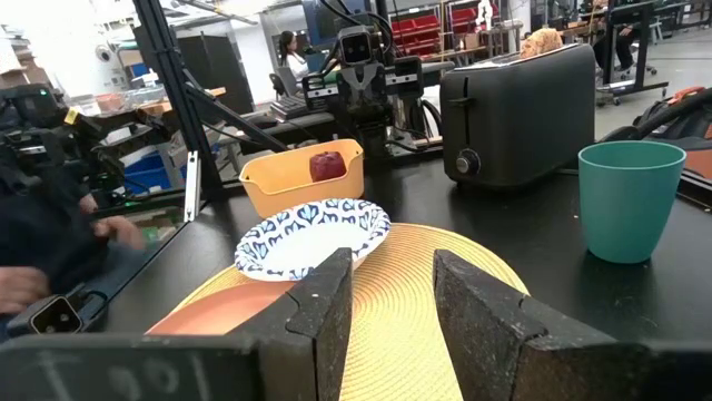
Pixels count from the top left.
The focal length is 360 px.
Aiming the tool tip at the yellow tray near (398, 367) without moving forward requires 1.8 cm right and 16.2 cm down.
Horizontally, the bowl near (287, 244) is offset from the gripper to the left.
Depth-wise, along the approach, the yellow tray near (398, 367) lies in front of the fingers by 12.0 cm.
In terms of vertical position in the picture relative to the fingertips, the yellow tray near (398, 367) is further down.
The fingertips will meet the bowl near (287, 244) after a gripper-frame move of 10.6 cm left, 15.6 cm down and 31.6 cm forward.
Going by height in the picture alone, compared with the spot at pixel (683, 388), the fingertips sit higher.
